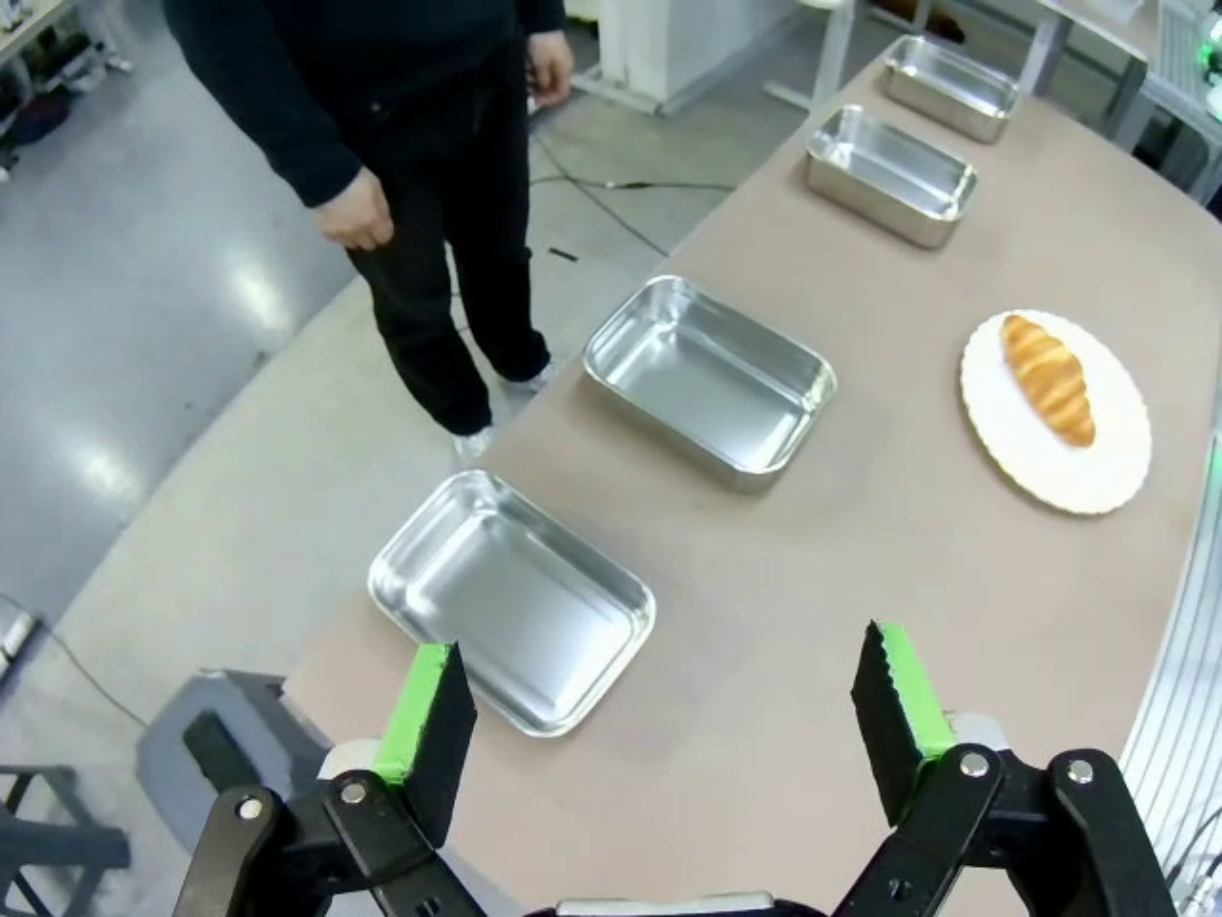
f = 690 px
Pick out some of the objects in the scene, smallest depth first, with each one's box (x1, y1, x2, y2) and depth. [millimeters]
- metal tray: [369, 470, 655, 737], 508 mm
- white plate: [960, 309, 1151, 514], 532 mm
- croissant: [1002, 315, 1096, 447], 553 mm
- metal tray: [584, 275, 836, 491], 590 mm
- metal tray: [808, 105, 978, 248], 710 mm
- metal tray: [884, 36, 1022, 143], 791 mm

